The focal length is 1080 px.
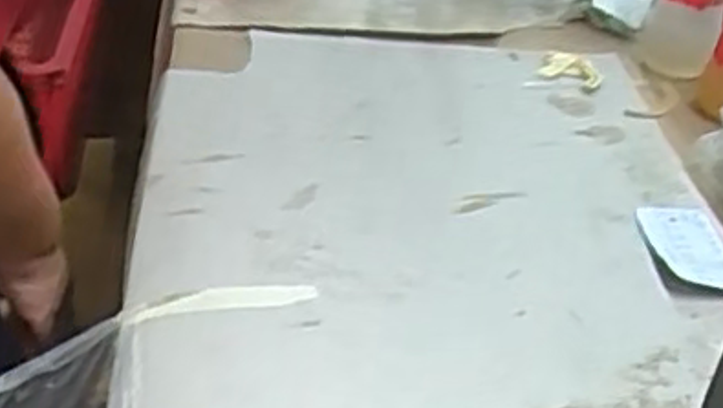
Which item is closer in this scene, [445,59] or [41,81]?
[445,59]

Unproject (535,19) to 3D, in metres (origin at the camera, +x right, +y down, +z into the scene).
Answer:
(0.152, -0.161, 0.937)

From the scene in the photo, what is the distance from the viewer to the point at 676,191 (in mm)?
731

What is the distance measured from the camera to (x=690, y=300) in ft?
2.072

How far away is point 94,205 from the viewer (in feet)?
5.574

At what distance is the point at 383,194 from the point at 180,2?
1.087 ft

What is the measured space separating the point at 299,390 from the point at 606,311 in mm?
196

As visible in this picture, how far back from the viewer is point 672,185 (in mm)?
736

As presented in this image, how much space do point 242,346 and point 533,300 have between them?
0.175m

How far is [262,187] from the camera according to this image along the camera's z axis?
0.706 m

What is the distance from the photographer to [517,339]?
59.5 cm

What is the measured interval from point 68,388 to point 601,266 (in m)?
0.321

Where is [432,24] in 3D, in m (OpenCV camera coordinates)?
(0.061, -0.151, 0.912)

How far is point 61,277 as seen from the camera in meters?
0.815

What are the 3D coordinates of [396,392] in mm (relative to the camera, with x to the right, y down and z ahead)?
(18, 95, 544)

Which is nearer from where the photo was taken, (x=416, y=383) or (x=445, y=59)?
(x=416, y=383)

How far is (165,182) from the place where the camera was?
0.704 meters

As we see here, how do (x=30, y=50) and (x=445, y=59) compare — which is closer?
(x=445, y=59)

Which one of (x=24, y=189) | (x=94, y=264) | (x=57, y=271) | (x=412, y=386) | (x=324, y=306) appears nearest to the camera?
(x=412, y=386)

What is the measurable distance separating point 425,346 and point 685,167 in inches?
11.41

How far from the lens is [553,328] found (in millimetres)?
608

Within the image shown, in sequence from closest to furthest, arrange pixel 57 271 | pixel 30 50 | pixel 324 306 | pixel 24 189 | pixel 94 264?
pixel 324 306 < pixel 24 189 < pixel 57 271 < pixel 30 50 < pixel 94 264

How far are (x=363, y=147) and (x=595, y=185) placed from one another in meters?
0.162
